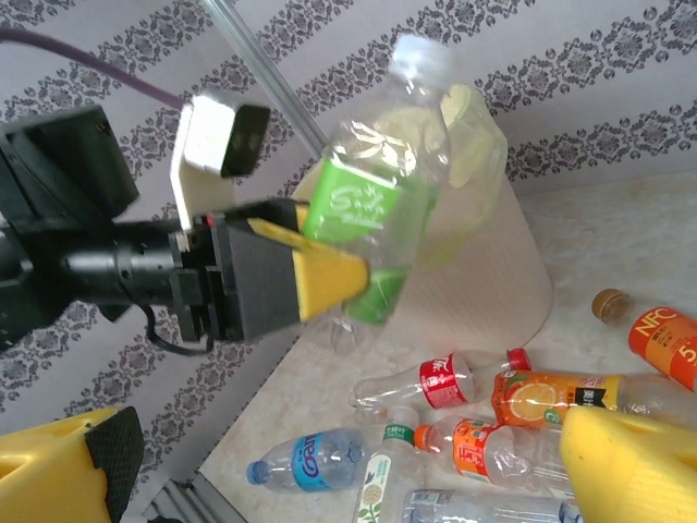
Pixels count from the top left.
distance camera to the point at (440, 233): 43.7 cm
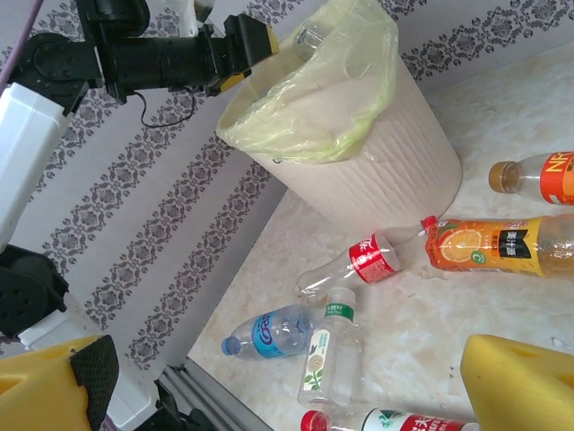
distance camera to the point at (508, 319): 36.6 cm
